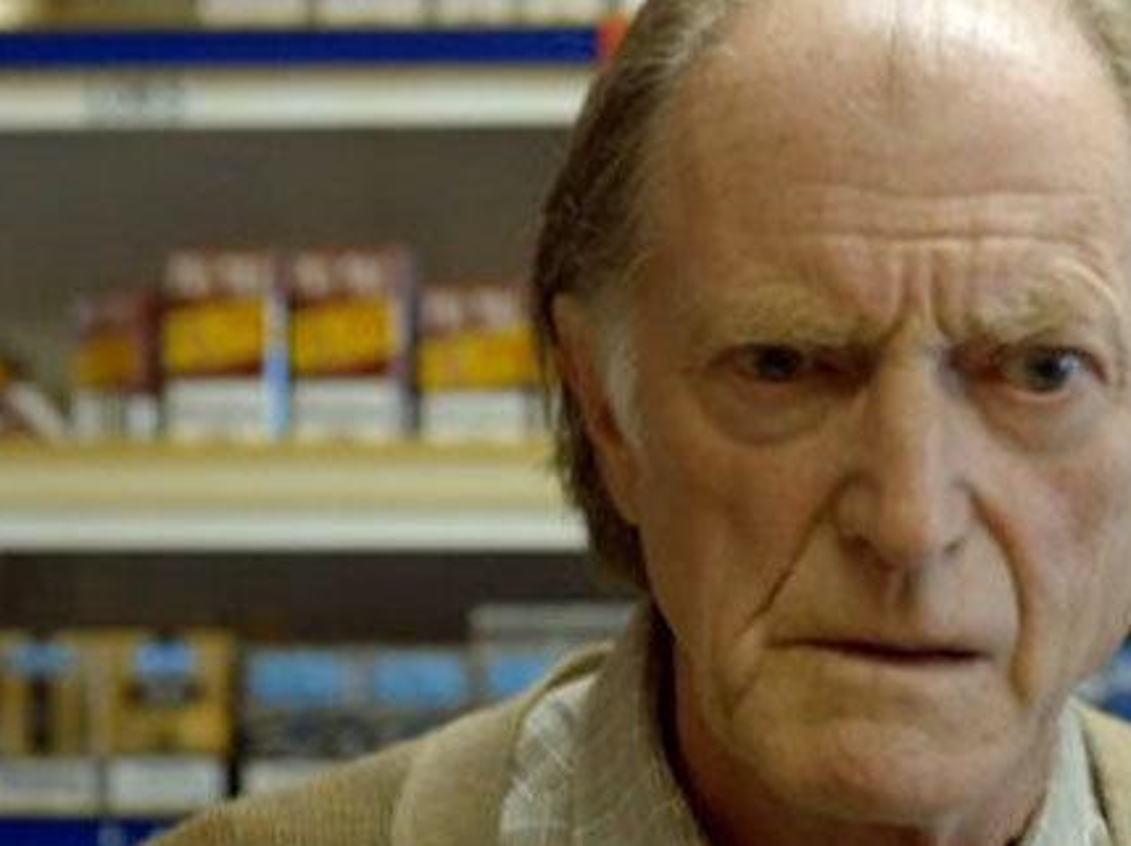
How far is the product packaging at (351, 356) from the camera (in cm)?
309.2
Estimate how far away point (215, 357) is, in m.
3.10
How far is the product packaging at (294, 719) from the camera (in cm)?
309.4
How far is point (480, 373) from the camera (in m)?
3.08
